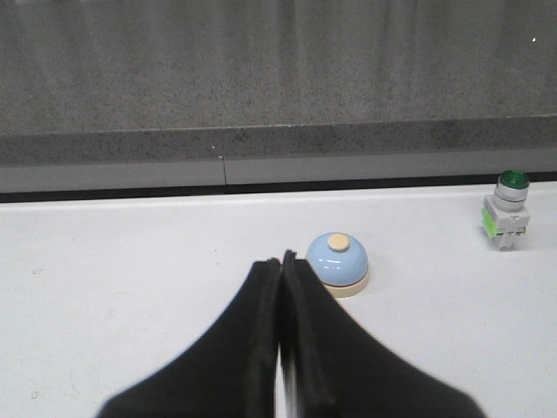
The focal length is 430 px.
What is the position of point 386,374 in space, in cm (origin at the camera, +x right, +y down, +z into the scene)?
(1.6, 2.8, 6.5)

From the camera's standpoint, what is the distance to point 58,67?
63.9 centimetres

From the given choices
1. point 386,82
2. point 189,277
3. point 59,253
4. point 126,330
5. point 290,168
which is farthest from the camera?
point 386,82

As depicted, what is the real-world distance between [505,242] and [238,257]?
10.57 inches

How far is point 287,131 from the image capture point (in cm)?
47.2

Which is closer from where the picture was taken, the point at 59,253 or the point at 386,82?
the point at 59,253

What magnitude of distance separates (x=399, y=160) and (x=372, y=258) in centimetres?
13.7

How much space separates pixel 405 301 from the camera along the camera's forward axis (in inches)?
15.41

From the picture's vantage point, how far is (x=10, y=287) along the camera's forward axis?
1.380 feet

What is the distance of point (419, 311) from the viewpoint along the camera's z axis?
15.04 inches

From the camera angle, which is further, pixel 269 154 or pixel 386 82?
pixel 386 82

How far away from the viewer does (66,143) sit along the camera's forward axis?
0.48m

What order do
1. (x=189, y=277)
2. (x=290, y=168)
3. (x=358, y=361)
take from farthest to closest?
(x=290, y=168) → (x=189, y=277) → (x=358, y=361)

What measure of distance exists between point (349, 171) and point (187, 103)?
21.6cm

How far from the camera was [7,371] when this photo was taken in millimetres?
349

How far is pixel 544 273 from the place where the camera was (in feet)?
1.35

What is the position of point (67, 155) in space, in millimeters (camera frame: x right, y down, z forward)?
(-241, -39, 489)

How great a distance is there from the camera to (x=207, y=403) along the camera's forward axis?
5.7 centimetres

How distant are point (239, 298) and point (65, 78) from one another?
608 mm

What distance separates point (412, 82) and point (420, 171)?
11.8 cm

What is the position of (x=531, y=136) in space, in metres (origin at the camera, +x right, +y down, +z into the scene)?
(0.278, -0.059, 0.474)

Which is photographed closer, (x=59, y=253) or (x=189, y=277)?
(x=189, y=277)

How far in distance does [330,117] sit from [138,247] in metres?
0.25
